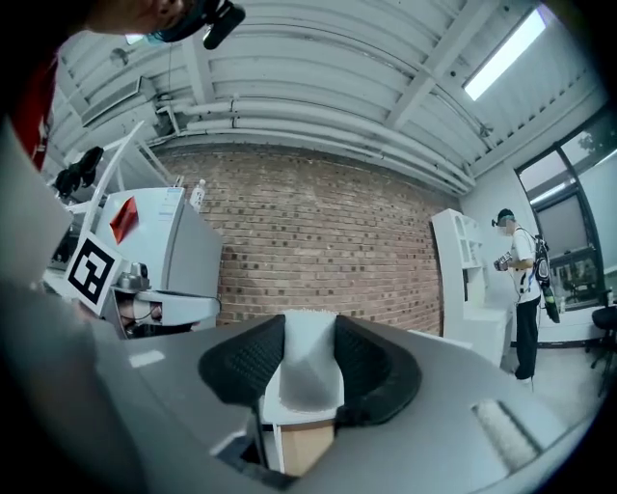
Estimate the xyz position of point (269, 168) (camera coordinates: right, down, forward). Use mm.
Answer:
(-380, -697, 1225)

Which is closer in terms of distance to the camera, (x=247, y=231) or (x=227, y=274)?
(x=227, y=274)

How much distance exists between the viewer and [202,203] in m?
1.02

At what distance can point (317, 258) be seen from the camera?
1089 millimetres

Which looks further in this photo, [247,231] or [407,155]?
[407,155]

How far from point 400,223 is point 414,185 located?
744mm

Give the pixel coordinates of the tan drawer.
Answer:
(306, 451)

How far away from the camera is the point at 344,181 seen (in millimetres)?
1349

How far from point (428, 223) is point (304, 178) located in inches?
60.78

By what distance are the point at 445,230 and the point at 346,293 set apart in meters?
1.31

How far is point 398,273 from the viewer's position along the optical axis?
1201 millimetres

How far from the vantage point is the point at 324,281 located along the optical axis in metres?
1.05

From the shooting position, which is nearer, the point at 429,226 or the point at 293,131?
the point at 293,131

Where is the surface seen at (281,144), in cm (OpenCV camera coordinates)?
(-30.1, -104.8, 133.7)

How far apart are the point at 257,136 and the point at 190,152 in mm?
749

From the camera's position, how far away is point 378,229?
127.8 cm

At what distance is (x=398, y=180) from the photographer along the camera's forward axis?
1.55 metres

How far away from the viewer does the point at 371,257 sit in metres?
1.19
